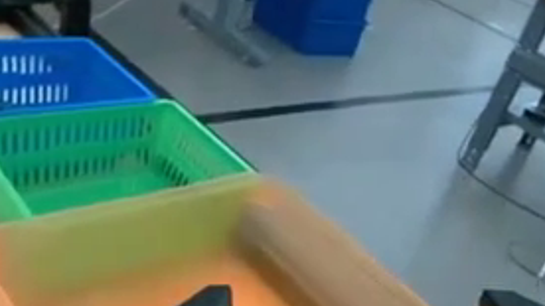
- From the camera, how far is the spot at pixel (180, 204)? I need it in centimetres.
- The spot at pixel (180, 204) sits about 36.6 centimetres away.
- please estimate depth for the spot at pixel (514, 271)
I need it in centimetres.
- 209.4 centimetres or so.
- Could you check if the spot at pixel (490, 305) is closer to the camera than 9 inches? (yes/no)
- yes
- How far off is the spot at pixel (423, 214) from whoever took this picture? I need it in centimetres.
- It's 226.9 centimetres away.
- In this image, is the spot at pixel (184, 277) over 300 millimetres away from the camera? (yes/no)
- yes
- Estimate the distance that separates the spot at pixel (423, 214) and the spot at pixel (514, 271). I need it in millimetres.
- Just about 366 millimetres.
